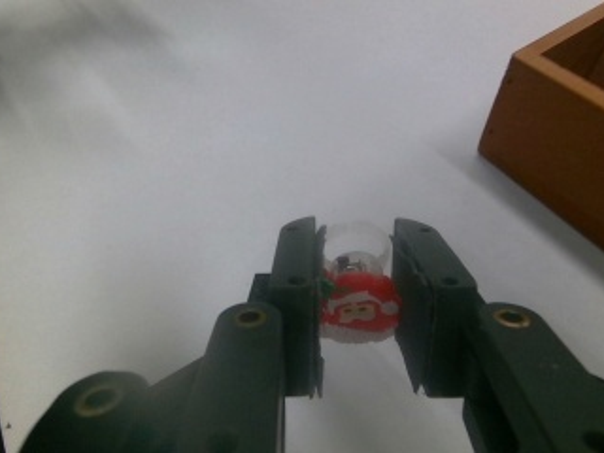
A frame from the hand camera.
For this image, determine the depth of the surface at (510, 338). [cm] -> 6.0 centimeters
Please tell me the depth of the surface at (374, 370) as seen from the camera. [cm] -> 13.8 centimeters
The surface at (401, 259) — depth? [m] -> 0.086 meters
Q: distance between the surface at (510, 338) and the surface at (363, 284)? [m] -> 0.027 meters
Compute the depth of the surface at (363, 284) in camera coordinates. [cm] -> 7.8 centimeters
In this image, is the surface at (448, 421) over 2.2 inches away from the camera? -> yes
